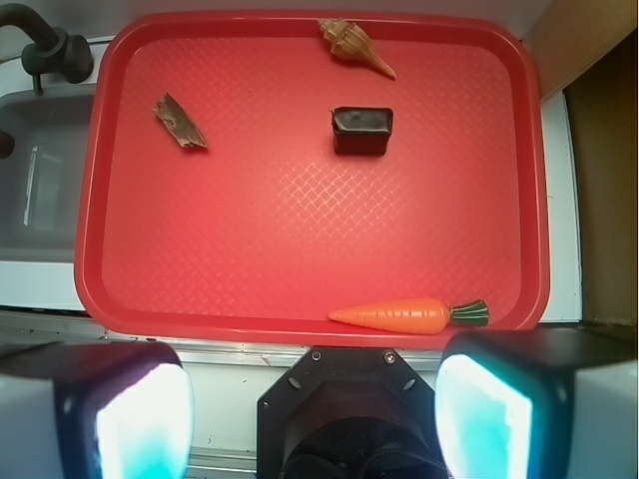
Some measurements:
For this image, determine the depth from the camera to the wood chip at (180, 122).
About 29.6 centimeters.
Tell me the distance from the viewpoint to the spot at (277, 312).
Its depth is about 29.0 centimeters.
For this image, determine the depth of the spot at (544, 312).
Roughly 29.0 centimeters.
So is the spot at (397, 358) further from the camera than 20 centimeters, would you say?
yes
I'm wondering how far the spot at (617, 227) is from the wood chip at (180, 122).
I'd say 39.6 centimeters.
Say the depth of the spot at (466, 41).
The spot at (466, 41) sits about 30.9 centimeters away.
